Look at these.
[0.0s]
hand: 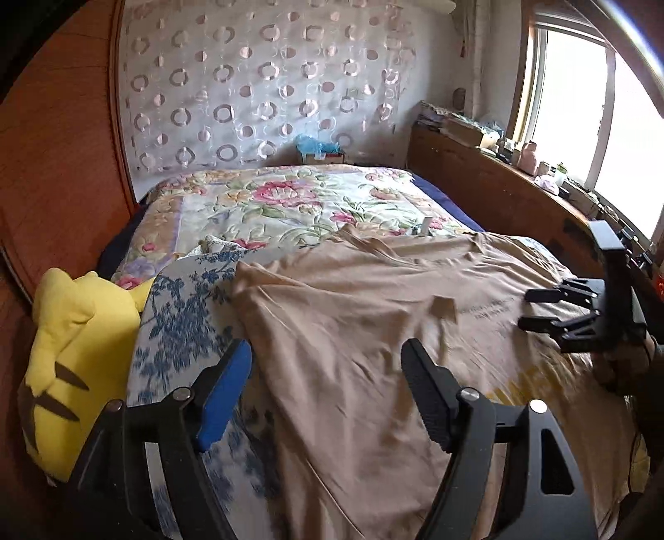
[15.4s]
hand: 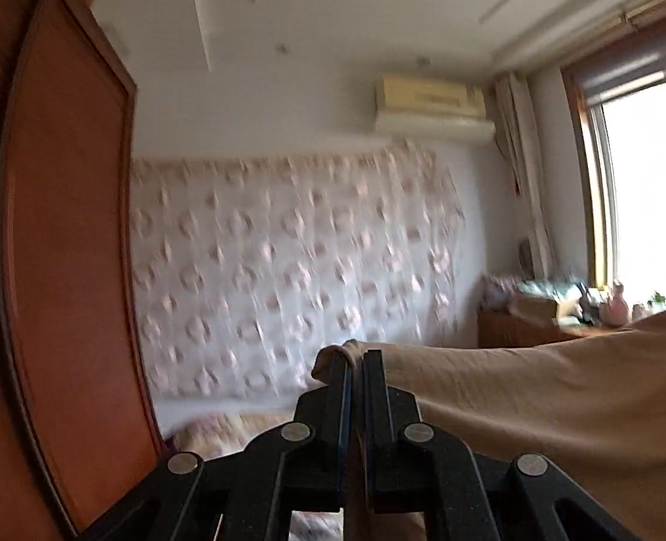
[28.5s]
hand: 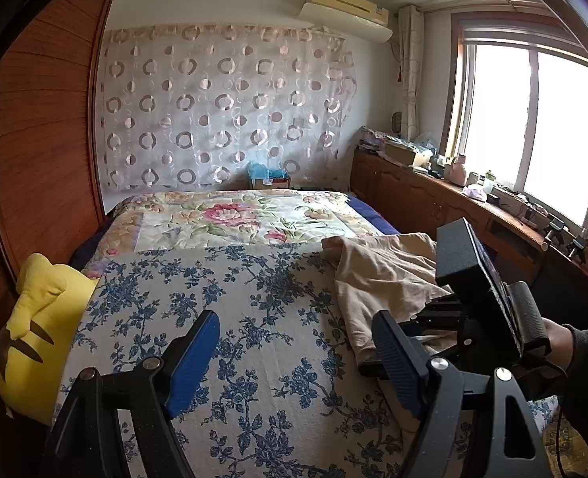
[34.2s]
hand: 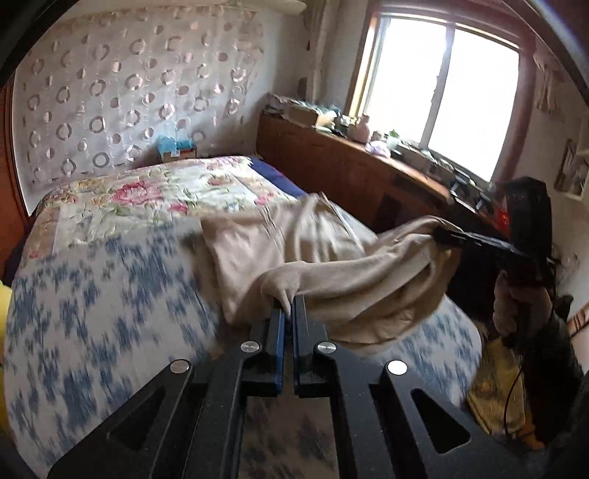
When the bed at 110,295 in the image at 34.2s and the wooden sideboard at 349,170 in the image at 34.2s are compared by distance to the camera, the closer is the bed.
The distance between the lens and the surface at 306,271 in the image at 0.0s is 9.8in.
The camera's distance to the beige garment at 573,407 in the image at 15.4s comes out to 5.3in.
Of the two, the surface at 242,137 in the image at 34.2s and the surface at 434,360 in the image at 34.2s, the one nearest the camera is the surface at 434,360 in the image at 34.2s.
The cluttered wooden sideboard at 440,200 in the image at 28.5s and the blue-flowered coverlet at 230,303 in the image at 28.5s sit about 62.1in from each other.
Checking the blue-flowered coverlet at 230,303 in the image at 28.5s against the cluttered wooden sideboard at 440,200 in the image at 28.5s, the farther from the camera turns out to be the cluttered wooden sideboard.
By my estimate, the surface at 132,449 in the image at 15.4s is 35.6in from the camera.
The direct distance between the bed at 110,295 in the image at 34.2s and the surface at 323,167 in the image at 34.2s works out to 64.7in.
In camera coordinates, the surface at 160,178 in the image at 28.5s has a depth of 69.5in.
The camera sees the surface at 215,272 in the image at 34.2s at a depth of 10.9in.
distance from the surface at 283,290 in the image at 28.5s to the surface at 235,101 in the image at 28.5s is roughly 73.1in
